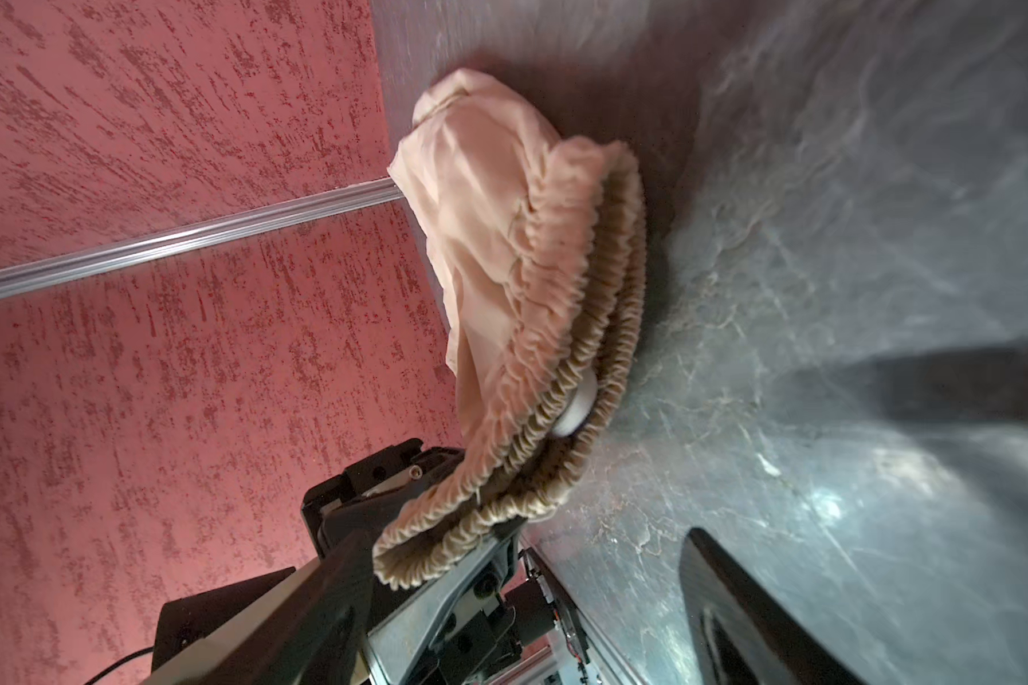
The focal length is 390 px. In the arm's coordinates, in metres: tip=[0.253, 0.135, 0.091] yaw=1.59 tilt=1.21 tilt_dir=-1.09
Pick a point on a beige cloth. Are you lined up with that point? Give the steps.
Beige cloth: pixel (560, 278)
Spot straight below the gripper: (760, 429)
Error right in the picture ≈ -0.049 m
Error up in the picture ≈ 0.030 m
Picture right, in the arm's axes = (cos(yaw), sin(yaw)) = (cos(1.59), sin(1.59)) = (-0.019, 1.000)
Picture up, in the arm's axes = (-sin(yaw), cos(yaw)) = (-1.000, -0.019)
Move = error right · picture right + error up · picture up = -0.049 · (-0.019, 1.000) + 0.030 · (-1.000, -0.019) = (-0.029, -0.050) m
Target = tip + move = (0.253, 0.135) + (-0.029, -0.050) = (0.224, 0.085) m
Distance to move = √((-0.029)² + (-0.050)²) = 0.058 m
Lined up (within 0.02 m)? 0.058 ≥ 0.02, so no
